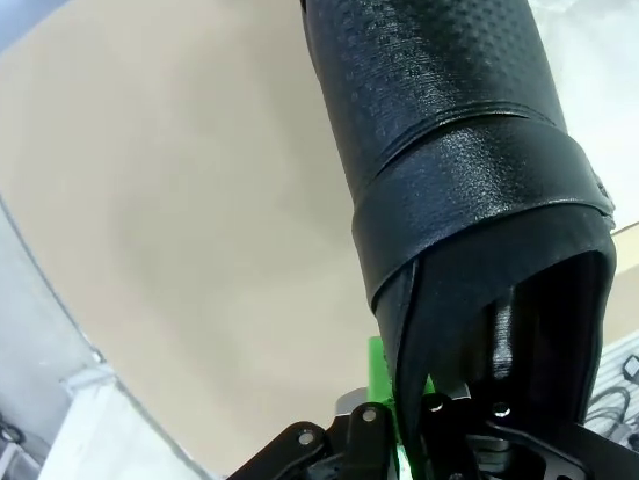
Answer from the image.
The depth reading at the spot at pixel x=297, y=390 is 476 mm.
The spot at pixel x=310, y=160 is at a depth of 359 mm.
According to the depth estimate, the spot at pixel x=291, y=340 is 442 mm from the camera.
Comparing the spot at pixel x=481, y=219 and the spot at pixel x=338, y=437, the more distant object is the spot at pixel x=338, y=437.
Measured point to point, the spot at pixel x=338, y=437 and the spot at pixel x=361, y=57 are 102 mm apart.
